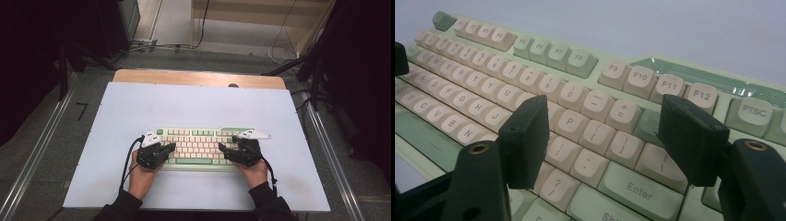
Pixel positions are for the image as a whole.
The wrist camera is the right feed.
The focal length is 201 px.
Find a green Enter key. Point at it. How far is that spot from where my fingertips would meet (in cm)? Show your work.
Where the fingertips would meet: at (606, 122), depth ≈ 11.2 cm
Green Enter key: at (639, 188), depth ≈ 10.1 cm
Ahead = object depth - fingertip depth = 10.1 - 11.2 = -1.1 cm
Right of the fingertips ≈ 1.6 cm
Down from the fingertips ≈ 3.3 cm
Total distance = √(ahead² + right² + down²) = √((-1.1)² + 1.6² + 3.3²) = 3.8 cm
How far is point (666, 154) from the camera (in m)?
0.106
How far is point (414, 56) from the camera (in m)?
0.193
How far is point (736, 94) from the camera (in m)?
0.120
